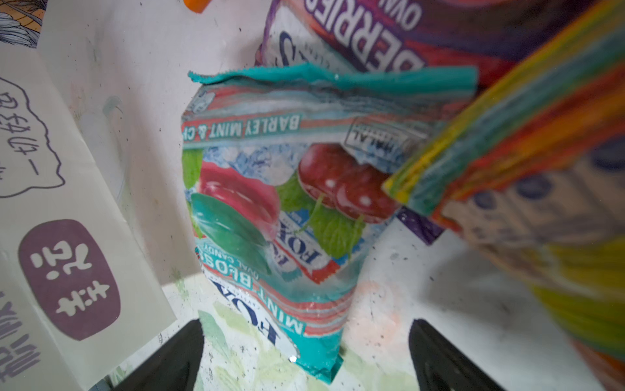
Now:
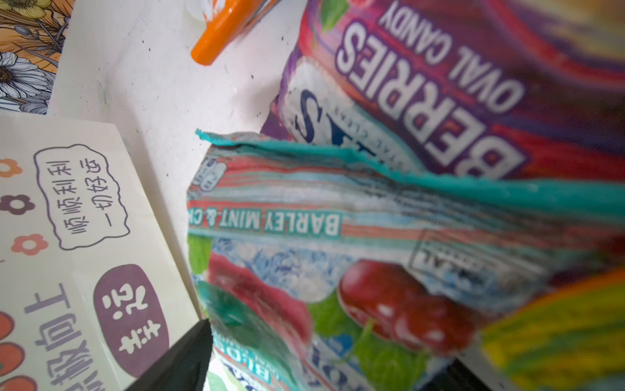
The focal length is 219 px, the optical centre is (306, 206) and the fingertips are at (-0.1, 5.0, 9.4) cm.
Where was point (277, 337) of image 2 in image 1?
[254, 230]
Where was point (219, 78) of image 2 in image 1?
[209, 31]
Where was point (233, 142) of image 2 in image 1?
[221, 77]
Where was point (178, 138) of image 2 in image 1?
[170, 92]
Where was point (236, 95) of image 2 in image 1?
[225, 49]
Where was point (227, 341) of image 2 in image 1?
[216, 253]
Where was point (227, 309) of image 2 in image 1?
[214, 216]
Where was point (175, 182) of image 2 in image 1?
[167, 137]
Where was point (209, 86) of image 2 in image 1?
[200, 40]
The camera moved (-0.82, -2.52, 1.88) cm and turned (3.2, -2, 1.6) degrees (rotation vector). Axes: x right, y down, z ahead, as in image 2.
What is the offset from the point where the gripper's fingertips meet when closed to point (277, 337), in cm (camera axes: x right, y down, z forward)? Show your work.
In image 1: (254, 230)
Lens distortion: small
Corrected for the turn = (254, 230) rotated by (-3.2, 2, -1.6) degrees = (262, 244)
Disparity in y = 244 - 337 = -93 px
Pixels from centre = 244 - 206 = 38 px
Depth = (focal length * move down - pixels from centre * move ahead) / disparity = (219 * (-2.52) - 38 * 1.88) / (-93) = (-551.88 - 71.44) / (-93) = -623.32 / (-93) = 6.7 cm
Right of the camera ~ -0.9 cm
Down from the camera ~ 3.7 cm
Offset = (right, down, depth) - fingertips = (-0.9, 3.7, 6.7) - (-0.1, 5.0, 9.4) = (-0.8, -1.3, -2.7) cm
If I closed now, would that point be between the fingertips? no
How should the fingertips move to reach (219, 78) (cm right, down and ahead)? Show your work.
In image 1: (209, 31)
Lens distortion: small, but non-square pixels can throw off triangulation
Depth by eye ~ 14.0 cm
Right of the camera ~ -5.6 cm
Down from the camera ~ -7.7 cm
Offset = (right, down, depth) - fingertips = (-5.6, -7.7, 14.0) - (-0.1, 5.0, 9.4) = (-5.5, -12.7, 4.6) cm
If I closed now, would that point be between the fingertips? no
